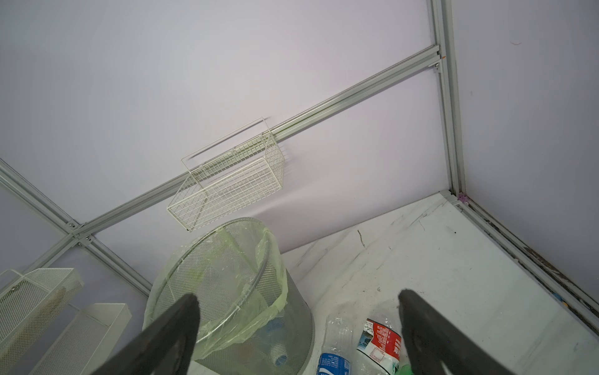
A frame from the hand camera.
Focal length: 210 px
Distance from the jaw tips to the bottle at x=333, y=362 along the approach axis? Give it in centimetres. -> 15.4 cm.
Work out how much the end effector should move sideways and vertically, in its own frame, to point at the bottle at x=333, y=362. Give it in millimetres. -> Right by 71 mm, then down by 376 mm.
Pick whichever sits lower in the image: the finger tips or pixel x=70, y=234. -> The finger tips.
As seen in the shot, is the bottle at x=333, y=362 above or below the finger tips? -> Below.
